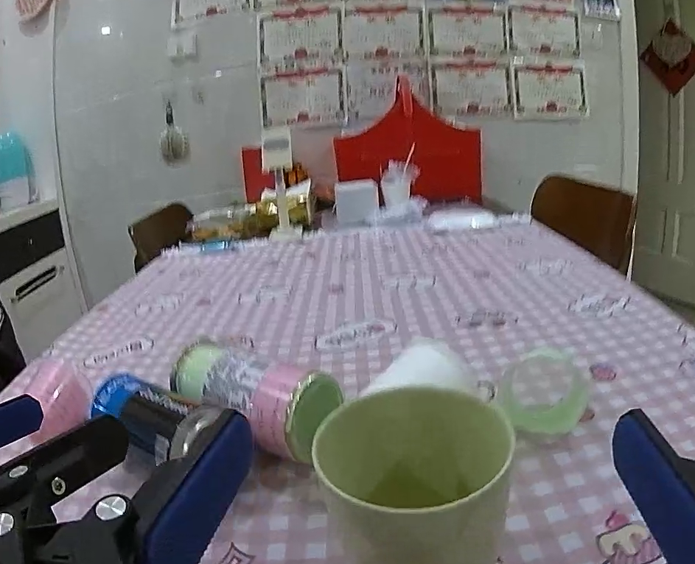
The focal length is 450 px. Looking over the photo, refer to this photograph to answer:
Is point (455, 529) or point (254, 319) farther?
point (254, 319)

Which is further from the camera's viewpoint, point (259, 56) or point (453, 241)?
point (259, 56)

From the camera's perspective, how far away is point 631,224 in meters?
0.77

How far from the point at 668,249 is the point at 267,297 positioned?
7.455ft

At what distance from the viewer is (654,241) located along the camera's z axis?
2.09 meters

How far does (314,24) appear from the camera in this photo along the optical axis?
128.5 centimetres

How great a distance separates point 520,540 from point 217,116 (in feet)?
4.78

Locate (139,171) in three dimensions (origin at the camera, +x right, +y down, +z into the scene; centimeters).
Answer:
(-73.8, -37.9, 144.6)

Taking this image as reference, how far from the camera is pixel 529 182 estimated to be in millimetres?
1431

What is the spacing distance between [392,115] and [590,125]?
29.15 inches

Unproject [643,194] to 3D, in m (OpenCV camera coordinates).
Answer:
(1.597, -0.501, 2.089)

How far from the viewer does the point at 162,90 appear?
135.6 centimetres

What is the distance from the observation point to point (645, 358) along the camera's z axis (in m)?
0.37

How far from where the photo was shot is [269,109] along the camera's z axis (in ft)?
4.52

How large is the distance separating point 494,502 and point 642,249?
2595 mm

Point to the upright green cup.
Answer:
(416, 500)

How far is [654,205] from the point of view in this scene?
202.8 cm

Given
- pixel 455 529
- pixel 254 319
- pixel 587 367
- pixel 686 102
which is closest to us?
pixel 455 529
